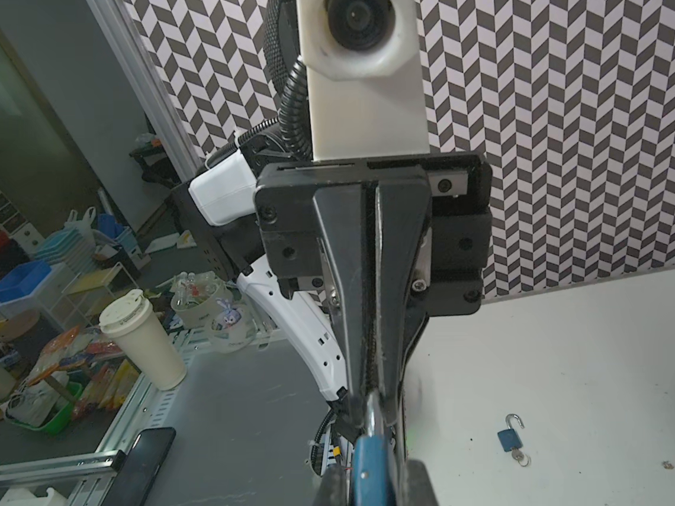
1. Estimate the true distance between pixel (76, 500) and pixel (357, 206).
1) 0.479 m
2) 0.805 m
2)
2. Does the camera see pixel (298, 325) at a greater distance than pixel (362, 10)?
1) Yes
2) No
1)
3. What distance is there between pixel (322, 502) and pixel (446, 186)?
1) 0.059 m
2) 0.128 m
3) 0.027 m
2)
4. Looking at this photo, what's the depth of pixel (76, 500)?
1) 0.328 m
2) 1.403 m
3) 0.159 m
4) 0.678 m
4)
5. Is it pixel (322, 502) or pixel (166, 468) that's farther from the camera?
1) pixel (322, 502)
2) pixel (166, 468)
2)
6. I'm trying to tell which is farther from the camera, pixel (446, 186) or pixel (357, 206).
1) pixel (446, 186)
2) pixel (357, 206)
1)
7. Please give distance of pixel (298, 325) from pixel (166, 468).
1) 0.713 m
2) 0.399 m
2)
